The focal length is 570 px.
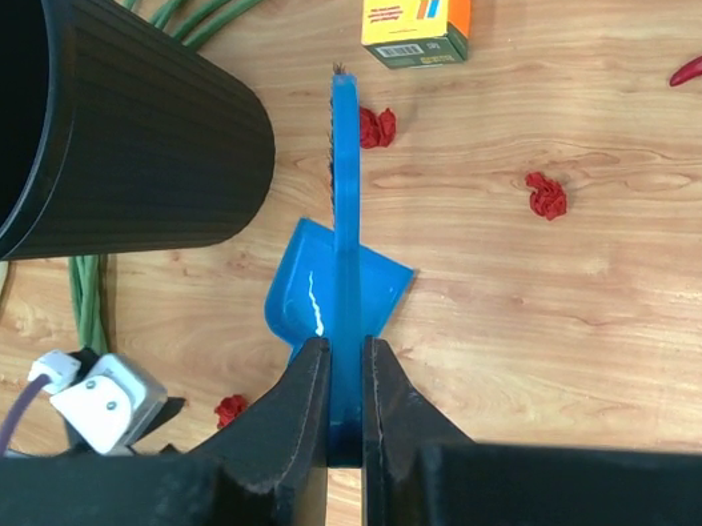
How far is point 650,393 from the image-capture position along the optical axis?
1.426ft

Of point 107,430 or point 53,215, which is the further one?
point 53,215

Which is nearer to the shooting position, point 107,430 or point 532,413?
point 107,430

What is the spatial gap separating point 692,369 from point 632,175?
152 millimetres

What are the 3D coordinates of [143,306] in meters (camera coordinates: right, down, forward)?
(-0.237, 0.050, 0.647)

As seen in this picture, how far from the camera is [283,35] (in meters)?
0.571

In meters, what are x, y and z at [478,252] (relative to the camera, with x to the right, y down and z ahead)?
(0.109, -0.009, 0.490)

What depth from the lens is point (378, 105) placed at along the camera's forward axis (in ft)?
1.734

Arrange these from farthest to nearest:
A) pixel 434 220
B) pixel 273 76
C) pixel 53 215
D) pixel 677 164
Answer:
pixel 273 76
pixel 434 220
pixel 677 164
pixel 53 215

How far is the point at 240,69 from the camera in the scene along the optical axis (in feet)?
1.945

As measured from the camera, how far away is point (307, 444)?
0.079 meters

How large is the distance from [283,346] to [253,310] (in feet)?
0.161

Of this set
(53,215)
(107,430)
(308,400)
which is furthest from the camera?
(53,215)

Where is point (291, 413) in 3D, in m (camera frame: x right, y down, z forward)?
(-0.009, 0.024, 0.090)

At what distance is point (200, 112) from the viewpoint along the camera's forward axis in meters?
0.457

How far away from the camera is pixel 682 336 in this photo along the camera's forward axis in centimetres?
42.6

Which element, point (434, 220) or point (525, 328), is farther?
point (434, 220)

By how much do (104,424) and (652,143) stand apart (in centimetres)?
42.7

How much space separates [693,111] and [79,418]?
1.533 feet

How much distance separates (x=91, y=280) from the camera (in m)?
0.640

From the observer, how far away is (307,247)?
1.822ft

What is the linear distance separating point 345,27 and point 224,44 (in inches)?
5.51

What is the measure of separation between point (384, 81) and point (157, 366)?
1.287 ft
